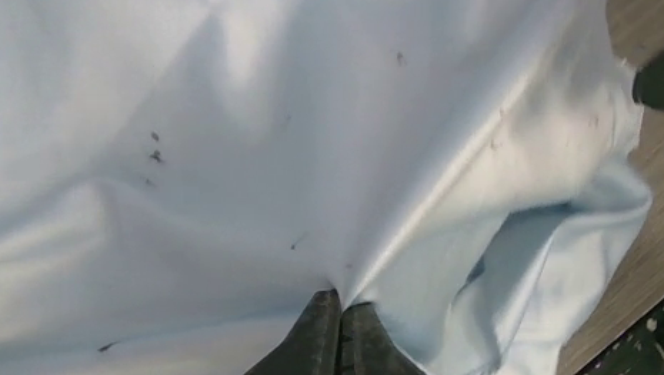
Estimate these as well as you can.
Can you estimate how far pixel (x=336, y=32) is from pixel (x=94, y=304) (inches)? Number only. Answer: 6.0
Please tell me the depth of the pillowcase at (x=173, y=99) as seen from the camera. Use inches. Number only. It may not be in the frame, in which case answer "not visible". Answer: 10.8
